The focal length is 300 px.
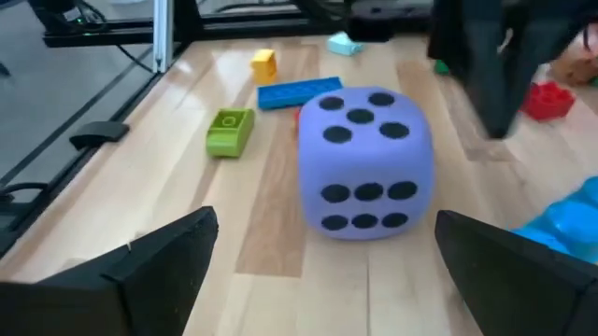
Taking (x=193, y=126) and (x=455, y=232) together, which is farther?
(x=193, y=126)

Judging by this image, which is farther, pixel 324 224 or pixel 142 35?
pixel 142 35

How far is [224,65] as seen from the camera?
436 mm

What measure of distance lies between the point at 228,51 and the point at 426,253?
40.7cm

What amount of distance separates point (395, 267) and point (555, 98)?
0.235 metres

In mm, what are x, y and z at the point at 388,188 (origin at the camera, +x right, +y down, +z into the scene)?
(51, 11, 176)

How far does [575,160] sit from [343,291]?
227 millimetres

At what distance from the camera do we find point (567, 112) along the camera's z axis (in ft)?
0.967

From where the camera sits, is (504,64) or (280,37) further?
(280,37)

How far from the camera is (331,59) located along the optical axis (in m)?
0.422

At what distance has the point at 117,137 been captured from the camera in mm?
323

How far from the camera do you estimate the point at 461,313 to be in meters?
0.176

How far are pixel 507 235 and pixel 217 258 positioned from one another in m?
0.182

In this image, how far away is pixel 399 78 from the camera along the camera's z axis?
368mm

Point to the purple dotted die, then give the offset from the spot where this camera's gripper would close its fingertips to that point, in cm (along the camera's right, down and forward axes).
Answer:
(364,168), offset (2.5, -1.9, 5.9)

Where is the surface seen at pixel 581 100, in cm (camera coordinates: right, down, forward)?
(28.7, -7.0, 30.8)

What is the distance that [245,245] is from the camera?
0.221 metres

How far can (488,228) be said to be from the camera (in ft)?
0.289
